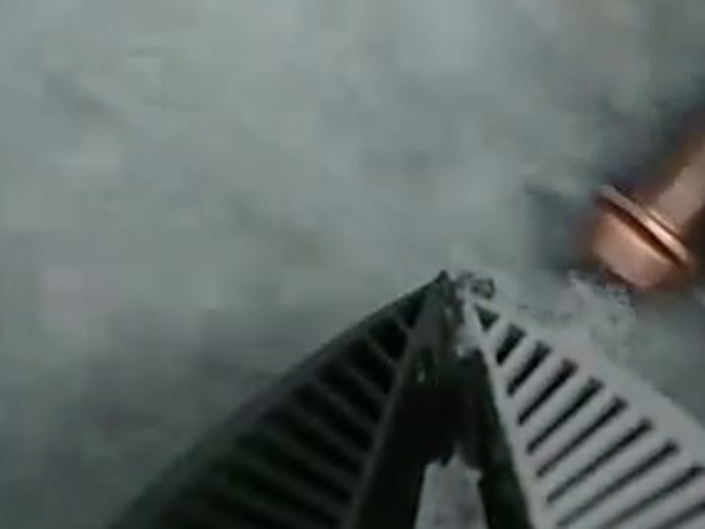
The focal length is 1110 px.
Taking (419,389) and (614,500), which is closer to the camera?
(614,500)

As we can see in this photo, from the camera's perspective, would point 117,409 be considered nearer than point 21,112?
Yes

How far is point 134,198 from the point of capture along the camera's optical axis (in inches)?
8.19

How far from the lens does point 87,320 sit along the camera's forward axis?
203 mm

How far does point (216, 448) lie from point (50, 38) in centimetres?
13.7

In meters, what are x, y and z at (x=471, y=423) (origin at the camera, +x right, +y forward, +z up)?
(0.012, 0.118, -0.017)

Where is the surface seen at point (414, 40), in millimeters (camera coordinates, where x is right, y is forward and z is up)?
(11, 200, 40)

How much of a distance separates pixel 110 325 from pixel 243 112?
43mm

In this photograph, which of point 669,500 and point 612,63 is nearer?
point 669,500

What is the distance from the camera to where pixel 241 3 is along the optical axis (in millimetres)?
214

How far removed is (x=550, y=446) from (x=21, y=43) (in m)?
0.16

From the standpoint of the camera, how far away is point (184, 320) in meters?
0.20

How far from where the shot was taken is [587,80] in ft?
0.61

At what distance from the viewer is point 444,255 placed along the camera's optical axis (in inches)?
7.30

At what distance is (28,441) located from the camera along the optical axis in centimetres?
20.0

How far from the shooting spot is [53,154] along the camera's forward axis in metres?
0.22

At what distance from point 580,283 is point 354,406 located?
73 mm

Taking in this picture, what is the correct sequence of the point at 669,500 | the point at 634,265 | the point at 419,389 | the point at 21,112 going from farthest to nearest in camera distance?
the point at 21,112, the point at 634,265, the point at 419,389, the point at 669,500

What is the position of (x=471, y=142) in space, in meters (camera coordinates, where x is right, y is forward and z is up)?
(0.020, 0.190, 0.021)

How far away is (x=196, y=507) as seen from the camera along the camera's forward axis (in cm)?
10.4

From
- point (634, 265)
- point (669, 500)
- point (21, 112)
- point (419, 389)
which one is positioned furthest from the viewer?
point (21, 112)

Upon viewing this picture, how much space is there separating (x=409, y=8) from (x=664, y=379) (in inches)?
3.23

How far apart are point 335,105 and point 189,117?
0.03m
